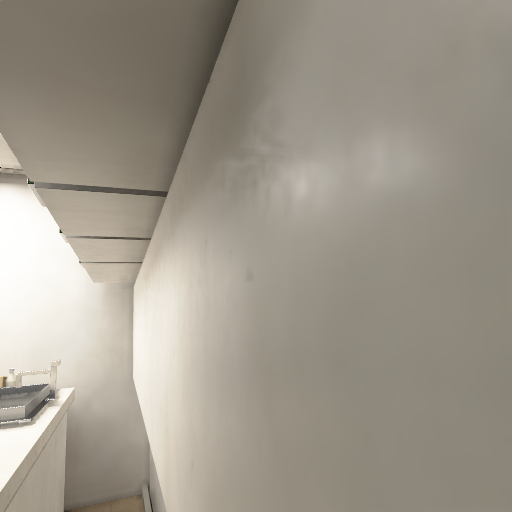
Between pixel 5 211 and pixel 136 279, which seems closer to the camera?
pixel 136 279

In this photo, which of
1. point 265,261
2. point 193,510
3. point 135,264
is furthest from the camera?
point 135,264

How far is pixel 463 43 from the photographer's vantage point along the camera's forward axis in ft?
0.39

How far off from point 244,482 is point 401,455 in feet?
0.74

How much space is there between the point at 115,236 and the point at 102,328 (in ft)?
5.96

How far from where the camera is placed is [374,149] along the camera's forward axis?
159mm

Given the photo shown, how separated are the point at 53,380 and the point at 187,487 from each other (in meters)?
1.90

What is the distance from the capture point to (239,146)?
1.124ft

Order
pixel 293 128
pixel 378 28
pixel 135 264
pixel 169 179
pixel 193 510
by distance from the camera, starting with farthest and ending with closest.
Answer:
pixel 135 264 > pixel 169 179 > pixel 193 510 > pixel 293 128 > pixel 378 28

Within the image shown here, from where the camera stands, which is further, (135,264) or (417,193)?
(135,264)

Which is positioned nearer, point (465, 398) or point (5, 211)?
point (465, 398)

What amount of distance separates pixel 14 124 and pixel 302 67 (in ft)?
1.84

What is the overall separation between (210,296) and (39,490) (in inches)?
74.24

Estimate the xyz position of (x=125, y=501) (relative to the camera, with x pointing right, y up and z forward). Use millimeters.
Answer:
(-981, -1846, 2673)

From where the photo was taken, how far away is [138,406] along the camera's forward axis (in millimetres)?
2874

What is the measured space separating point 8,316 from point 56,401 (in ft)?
3.04

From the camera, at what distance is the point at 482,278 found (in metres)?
0.11

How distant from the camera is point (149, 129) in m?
0.62

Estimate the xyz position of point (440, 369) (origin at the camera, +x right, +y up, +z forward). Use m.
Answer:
(0.065, -0.040, 0.125)

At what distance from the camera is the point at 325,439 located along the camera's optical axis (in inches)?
7.64

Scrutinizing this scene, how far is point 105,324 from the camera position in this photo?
2896 mm

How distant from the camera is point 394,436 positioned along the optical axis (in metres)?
0.15

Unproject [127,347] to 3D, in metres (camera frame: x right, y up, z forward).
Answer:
(-1.057, -0.752, 2.923)
